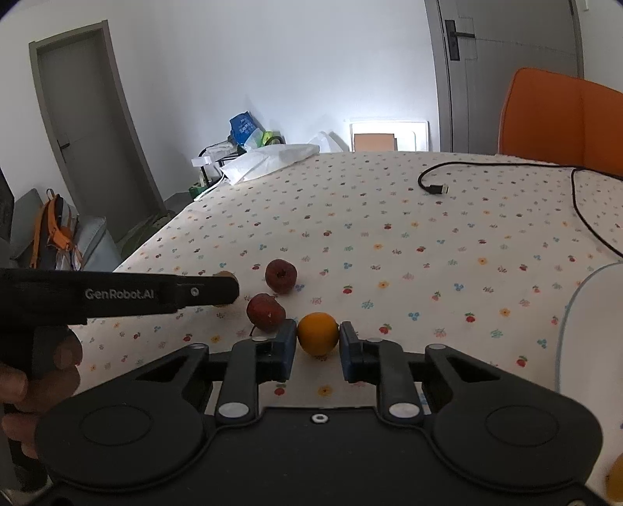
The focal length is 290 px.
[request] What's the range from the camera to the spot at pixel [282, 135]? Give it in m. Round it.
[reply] ~1.8 m.
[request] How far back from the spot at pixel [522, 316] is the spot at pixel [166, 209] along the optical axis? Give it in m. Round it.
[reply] ~2.3 m.
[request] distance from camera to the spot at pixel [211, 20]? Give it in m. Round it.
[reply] ~1.4 m.
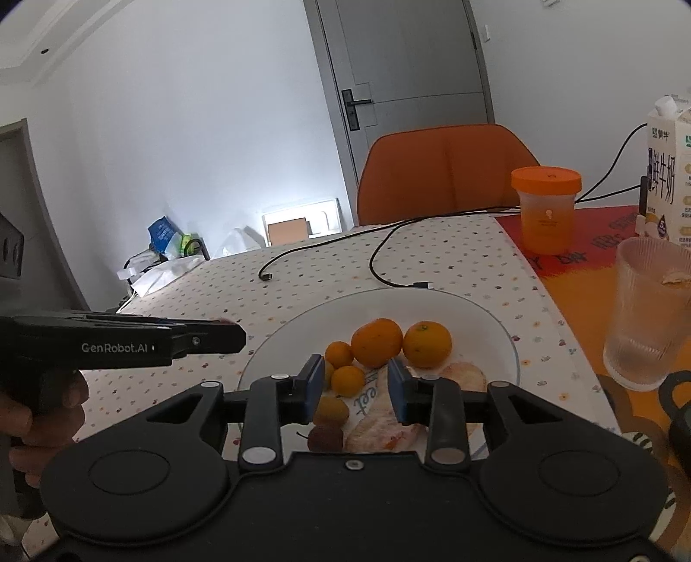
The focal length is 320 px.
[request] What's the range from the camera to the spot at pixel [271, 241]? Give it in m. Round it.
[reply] ~1.9 m.
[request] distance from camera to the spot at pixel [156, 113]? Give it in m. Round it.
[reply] ~1.5 m.
